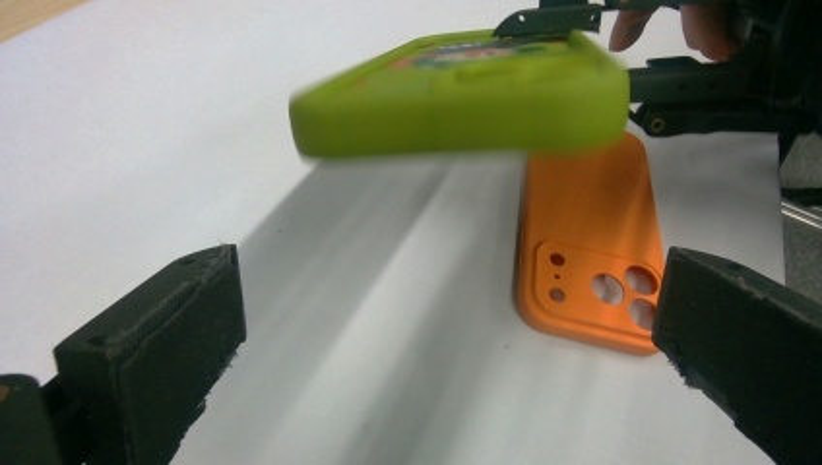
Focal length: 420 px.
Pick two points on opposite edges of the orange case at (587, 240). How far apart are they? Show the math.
Real span ≈ 7.4 cm
Endpoints: (522, 236), (659, 246)
Span in pixels = √((659 − 522)² + (246 − 236)²) = 137 px
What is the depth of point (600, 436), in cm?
17.6
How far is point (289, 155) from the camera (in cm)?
24.6
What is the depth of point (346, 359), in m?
0.183
